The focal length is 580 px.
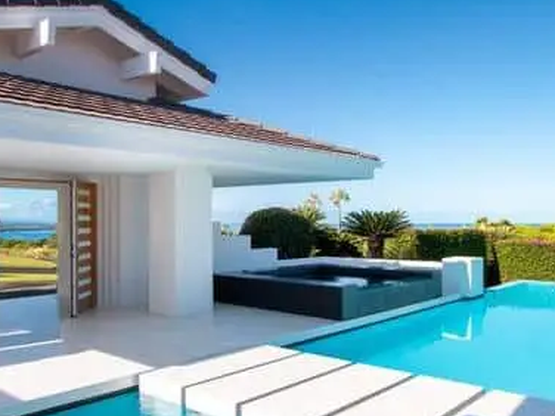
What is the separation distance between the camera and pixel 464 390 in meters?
7.99

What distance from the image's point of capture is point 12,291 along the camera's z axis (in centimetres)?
1975

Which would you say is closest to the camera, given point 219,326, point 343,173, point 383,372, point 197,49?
point 383,372

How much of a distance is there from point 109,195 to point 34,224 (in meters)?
5.85

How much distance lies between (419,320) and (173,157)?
7782mm

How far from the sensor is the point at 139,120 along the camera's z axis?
11585mm

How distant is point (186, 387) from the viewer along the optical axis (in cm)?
865

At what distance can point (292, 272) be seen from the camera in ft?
68.9

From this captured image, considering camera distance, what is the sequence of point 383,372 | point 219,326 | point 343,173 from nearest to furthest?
point 383,372
point 219,326
point 343,173

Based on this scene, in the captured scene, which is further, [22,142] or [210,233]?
[210,233]

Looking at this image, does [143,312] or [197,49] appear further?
[197,49]

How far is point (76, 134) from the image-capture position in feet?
35.1

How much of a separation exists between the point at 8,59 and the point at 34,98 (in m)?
4.47

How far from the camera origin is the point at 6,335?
12946 mm

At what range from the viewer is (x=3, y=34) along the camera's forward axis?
14.2m

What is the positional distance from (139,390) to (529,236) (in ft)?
66.6

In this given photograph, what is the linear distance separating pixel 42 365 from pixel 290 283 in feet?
20.7

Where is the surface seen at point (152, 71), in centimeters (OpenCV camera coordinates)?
(-317, -354, 1578)

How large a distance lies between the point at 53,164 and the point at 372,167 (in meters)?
8.76

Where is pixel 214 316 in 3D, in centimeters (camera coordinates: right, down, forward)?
(-150, 267, 1459)

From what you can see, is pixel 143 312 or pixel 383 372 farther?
pixel 143 312

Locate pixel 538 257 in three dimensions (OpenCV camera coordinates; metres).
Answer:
(10.51, 2.00, 22.35)

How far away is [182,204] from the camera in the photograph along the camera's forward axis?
568 inches
